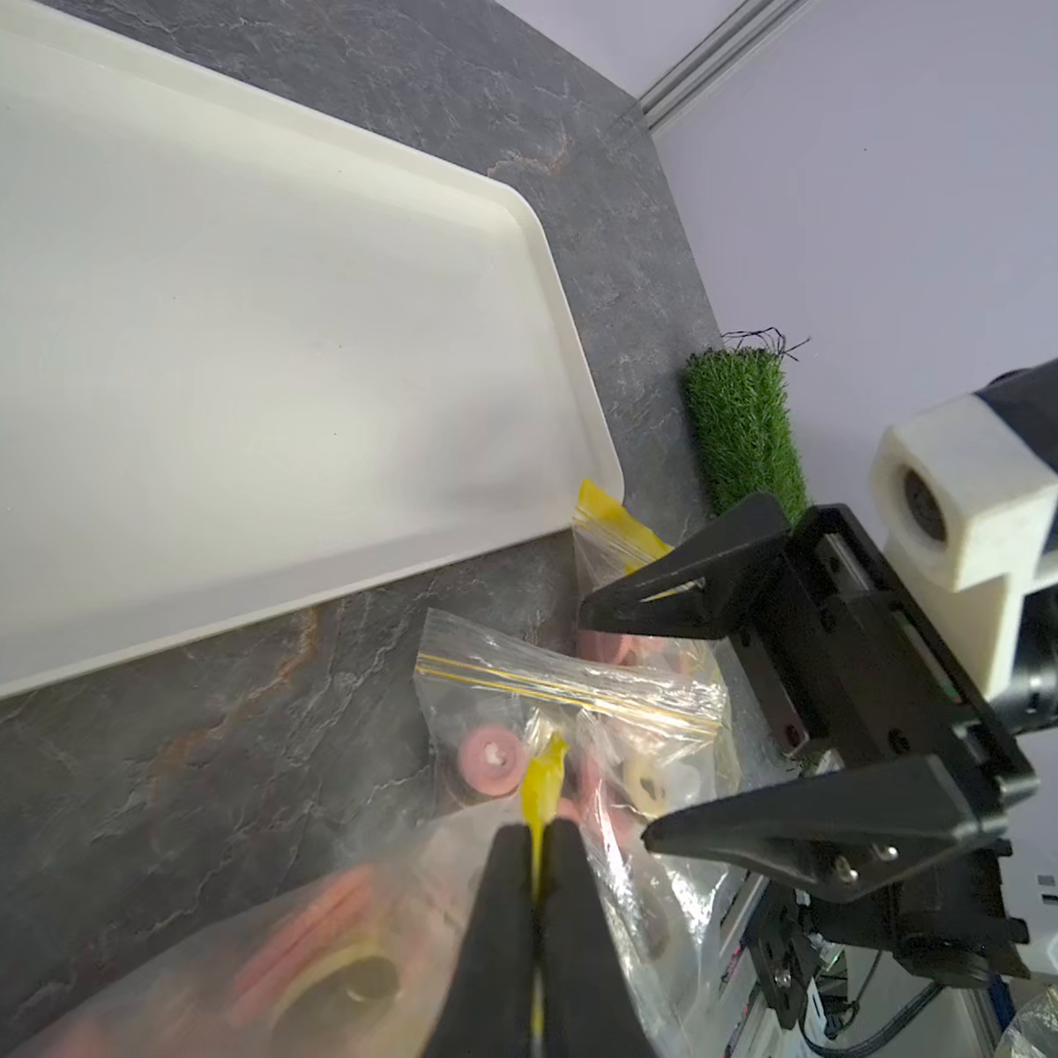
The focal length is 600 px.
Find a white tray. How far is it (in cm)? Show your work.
Pixel: (123, 361)
Edge pixels: (145, 47), (145, 652)
Apparent span = 652 − 47 = 605 px
Real span ≈ 23.3 cm
Depth = focal length × real span ÷ apparent span = 600 × 23.3 ÷ 605 = 23.1 cm
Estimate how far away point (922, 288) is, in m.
0.627
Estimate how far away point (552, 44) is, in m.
0.581
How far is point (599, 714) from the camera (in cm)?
30.1
